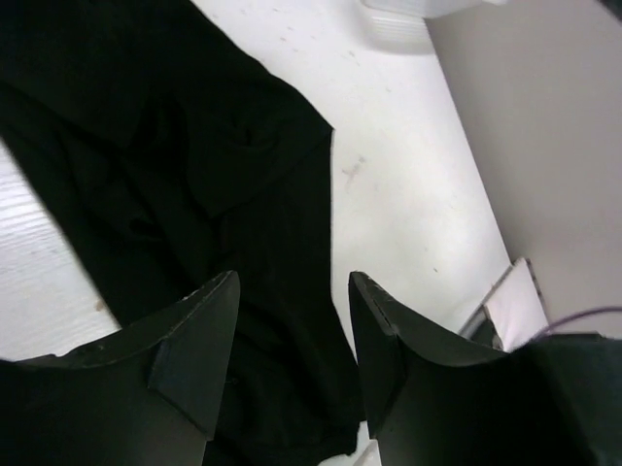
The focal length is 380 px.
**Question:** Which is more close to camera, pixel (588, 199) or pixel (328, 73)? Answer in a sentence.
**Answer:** Measured from the camera, the closer of pixel (588, 199) and pixel (328, 73) is pixel (328, 73).

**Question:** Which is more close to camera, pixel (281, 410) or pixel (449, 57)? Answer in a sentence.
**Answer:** Measured from the camera, the closer of pixel (281, 410) and pixel (449, 57) is pixel (281, 410).

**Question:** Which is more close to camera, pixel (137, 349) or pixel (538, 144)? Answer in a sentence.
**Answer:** Measured from the camera, the closer of pixel (137, 349) and pixel (538, 144) is pixel (137, 349).

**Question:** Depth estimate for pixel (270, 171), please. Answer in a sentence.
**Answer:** Pixel (270, 171) is at a depth of 30.8 cm.

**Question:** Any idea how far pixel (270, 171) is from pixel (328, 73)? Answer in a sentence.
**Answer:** The actual distance between pixel (270, 171) and pixel (328, 73) is close to 15.4 cm.

